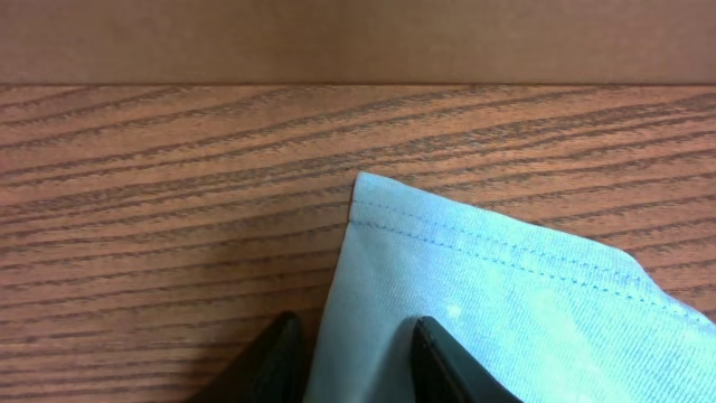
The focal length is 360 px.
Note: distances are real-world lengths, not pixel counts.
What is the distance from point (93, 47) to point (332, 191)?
80 mm

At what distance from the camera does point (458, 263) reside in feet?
0.349

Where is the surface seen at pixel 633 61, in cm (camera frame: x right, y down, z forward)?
(8.6, -4.5, 11.4)

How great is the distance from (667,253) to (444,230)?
7.0 centimetres

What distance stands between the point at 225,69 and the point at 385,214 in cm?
6.9

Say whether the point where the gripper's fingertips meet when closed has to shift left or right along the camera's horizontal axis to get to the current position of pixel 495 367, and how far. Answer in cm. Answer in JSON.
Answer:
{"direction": "right", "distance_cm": 3.8}

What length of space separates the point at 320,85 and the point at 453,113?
0.047 metres

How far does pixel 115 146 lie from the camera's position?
0.386ft

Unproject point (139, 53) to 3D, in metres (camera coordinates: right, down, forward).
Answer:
(-0.065, -0.044, 0.106)

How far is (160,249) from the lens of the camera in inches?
4.23

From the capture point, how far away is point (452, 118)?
12.4 centimetres

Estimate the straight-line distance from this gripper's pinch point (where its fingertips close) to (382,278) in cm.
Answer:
1.7

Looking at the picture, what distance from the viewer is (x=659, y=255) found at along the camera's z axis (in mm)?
110

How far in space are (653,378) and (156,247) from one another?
0.144m

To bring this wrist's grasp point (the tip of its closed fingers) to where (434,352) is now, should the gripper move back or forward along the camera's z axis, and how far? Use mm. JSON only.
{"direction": "back", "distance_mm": 23}

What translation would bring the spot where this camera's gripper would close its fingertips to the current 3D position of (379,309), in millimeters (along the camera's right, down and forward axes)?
(6, -4, 7)

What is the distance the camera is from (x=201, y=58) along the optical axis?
0.359ft

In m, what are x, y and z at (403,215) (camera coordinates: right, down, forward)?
(0.013, 0.004, 0.111)

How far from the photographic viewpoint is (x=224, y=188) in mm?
114

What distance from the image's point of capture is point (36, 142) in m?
0.117

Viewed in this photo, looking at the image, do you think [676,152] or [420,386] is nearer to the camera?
[420,386]

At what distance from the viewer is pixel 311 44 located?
10.3 cm

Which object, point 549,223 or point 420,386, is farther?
point 549,223

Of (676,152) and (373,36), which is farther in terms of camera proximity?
(676,152)

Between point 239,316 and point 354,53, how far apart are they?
0.272 feet
